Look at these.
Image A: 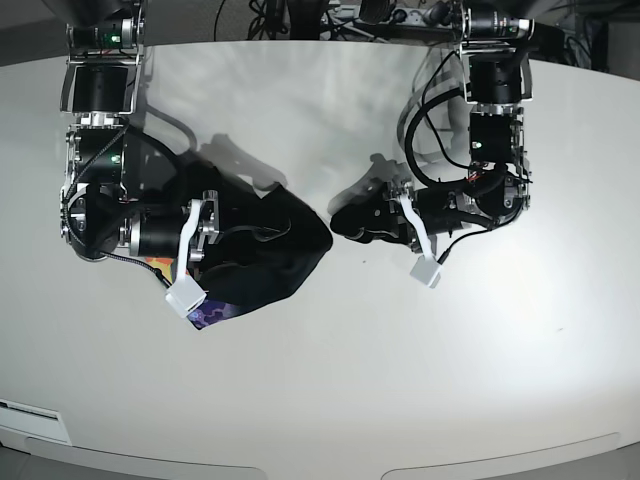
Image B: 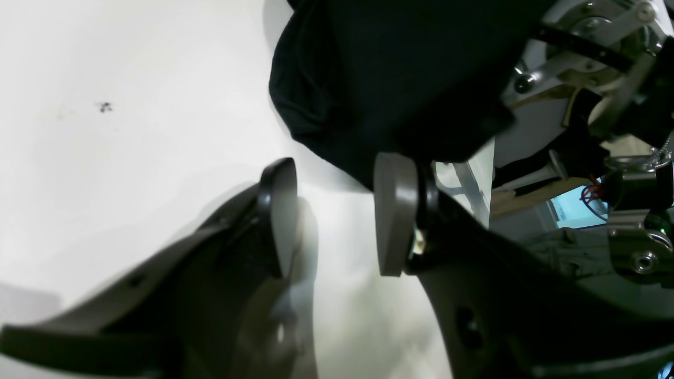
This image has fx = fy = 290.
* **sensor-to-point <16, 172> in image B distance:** 9.0 cm
